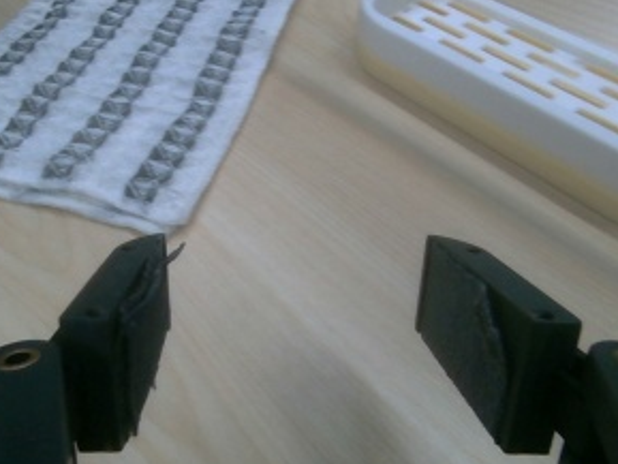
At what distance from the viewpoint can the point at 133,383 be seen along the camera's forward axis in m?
0.07

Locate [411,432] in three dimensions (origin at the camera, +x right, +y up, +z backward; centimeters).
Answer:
(2.7, -5.4, -12.9)

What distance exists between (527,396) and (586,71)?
0.578ft

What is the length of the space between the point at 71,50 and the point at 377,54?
145 mm

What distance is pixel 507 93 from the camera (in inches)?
6.91

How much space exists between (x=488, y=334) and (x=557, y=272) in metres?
0.10

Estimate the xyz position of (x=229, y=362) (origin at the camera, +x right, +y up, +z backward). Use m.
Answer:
(-0.024, -0.039, -0.136)

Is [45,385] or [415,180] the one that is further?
[415,180]

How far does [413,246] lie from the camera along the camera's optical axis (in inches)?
6.44

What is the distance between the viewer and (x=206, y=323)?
0.469ft

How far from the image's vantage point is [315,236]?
164 mm

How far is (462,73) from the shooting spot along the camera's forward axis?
0.599ft

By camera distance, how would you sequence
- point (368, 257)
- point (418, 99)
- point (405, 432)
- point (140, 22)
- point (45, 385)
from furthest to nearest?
point (140, 22), point (418, 99), point (368, 257), point (405, 432), point (45, 385)

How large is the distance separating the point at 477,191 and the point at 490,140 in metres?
0.03

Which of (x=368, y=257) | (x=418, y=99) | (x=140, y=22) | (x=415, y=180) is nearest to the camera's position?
(x=368, y=257)

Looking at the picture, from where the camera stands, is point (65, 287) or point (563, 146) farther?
point (563, 146)

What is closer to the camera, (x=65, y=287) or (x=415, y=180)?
(x=65, y=287)

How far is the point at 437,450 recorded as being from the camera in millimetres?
127

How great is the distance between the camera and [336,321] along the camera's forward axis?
0.15m

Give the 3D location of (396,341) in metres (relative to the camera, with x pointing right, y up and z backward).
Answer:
(0.026, -0.033, -0.144)

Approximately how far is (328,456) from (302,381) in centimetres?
2.1

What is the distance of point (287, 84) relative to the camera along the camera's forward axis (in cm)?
20.9

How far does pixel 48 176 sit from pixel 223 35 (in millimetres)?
109
